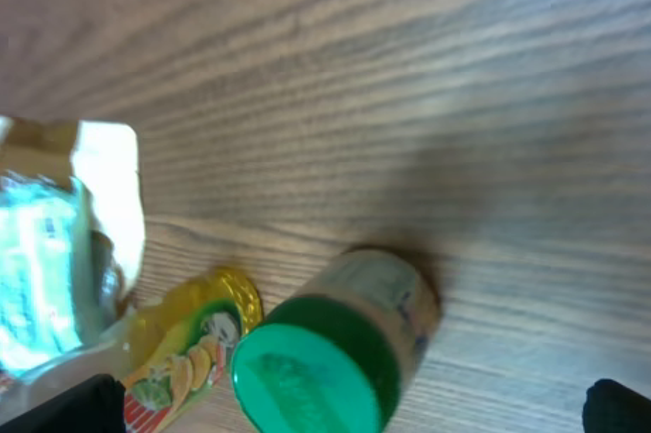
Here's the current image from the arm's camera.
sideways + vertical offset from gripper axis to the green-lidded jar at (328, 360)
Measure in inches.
left by 0.5; down by 1.5

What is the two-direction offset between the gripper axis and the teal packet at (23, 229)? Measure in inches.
left by 8.6; down by 1.8

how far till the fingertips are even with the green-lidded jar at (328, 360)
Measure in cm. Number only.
5.9

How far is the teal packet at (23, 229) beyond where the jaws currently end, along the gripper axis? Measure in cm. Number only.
18.8

